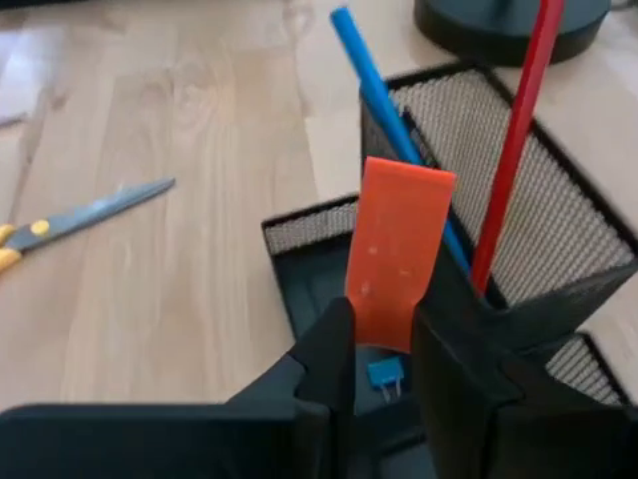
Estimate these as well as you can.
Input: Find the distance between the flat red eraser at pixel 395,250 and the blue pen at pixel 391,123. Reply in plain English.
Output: The distance of the flat red eraser at pixel 395,250 from the blue pen at pixel 391,123 is about 7.6cm.
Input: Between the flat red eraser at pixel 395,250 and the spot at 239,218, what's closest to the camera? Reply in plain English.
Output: Of the flat red eraser at pixel 395,250 and the spot at 239,218, the shallower in depth is the flat red eraser at pixel 395,250.
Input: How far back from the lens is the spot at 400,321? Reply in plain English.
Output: The spot at 400,321 sits 9.9cm from the camera.
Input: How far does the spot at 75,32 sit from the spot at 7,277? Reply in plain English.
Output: The segment joining the spot at 7,277 and the spot at 75,32 has a length of 25.1cm.
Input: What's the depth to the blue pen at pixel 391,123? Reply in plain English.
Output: Seen from the camera, the blue pen at pixel 391,123 lies at a depth of 15.5cm.
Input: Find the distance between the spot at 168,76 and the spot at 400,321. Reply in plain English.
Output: The spot at 400,321 lies at a distance from the spot at 168,76 of about 31.8cm.
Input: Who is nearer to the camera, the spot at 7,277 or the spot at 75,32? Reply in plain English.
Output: In the comparison between the spot at 7,277 and the spot at 75,32, the closer to the camera is the spot at 7,277.
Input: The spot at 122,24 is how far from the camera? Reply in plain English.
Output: The spot at 122,24 appears at a camera distance of 39.2cm.
